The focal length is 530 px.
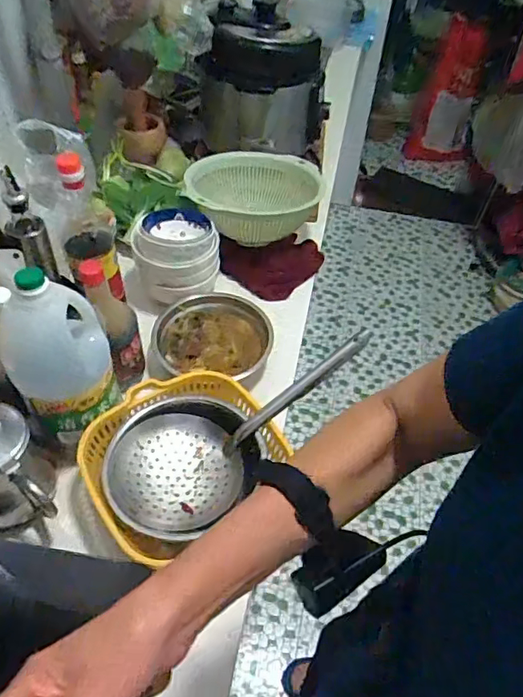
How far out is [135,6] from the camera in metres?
0.916

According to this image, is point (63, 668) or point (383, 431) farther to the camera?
point (383, 431)

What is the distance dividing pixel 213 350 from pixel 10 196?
0.368 metres

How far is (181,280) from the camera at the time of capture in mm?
898

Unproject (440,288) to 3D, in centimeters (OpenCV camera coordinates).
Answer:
(86.2, -28.9, 251.0)

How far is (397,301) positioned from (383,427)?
2103 mm

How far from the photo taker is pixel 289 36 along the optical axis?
1078 millimetres

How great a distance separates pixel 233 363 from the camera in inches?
32.98

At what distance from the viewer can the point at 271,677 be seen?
1.341 m

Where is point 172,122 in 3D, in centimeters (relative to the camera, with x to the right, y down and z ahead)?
(-22.4, -56.7, 133.1)

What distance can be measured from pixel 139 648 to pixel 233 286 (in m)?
0.764

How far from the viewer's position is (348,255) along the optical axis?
8.651 feet

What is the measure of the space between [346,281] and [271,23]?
1.491 m

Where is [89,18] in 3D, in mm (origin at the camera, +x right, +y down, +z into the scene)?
(-307, -589, 953)

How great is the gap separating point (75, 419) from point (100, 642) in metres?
0.408

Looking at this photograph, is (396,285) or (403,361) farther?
(396,285)

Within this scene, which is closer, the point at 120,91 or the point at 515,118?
the point at 120,91

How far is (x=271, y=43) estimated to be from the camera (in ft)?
3.537

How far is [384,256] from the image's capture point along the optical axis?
2692mm

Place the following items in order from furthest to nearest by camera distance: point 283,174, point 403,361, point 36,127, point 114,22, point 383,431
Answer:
point 403,361 > point 283,174 > point 114,22 > point 36,127 > point 383,431

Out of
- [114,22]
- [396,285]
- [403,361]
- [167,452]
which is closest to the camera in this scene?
[167,452]

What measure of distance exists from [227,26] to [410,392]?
93.5 centimetres

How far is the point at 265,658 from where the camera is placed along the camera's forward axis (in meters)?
1.368
